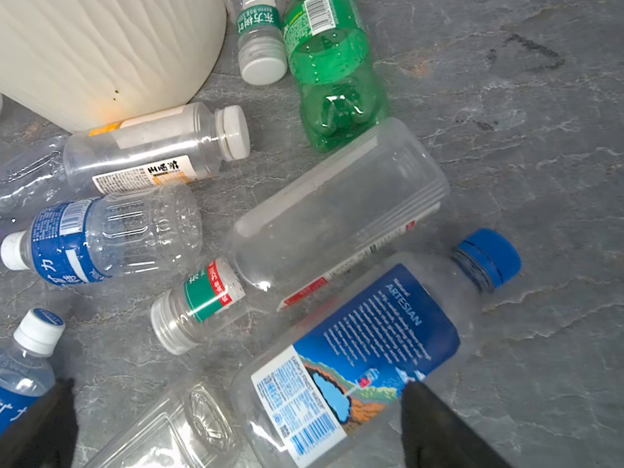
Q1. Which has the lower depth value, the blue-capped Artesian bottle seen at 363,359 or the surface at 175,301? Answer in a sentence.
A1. Comparing the blue-capped Artesian bottle seen at 363,359 and the surface at 175,301, the smaller distance from the camera belongs to the blue-capped Artesian bottle seen at 363,359.

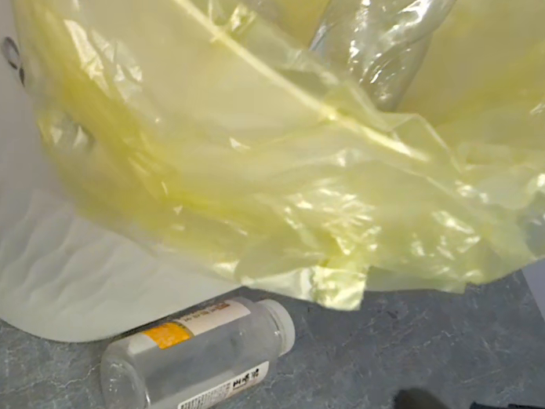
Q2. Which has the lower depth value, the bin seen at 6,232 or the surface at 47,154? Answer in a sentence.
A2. Comparing the bin seen at 6,232 and the surface at 47,154, the smaller distance from the camera belongs to the surface at 47,154.

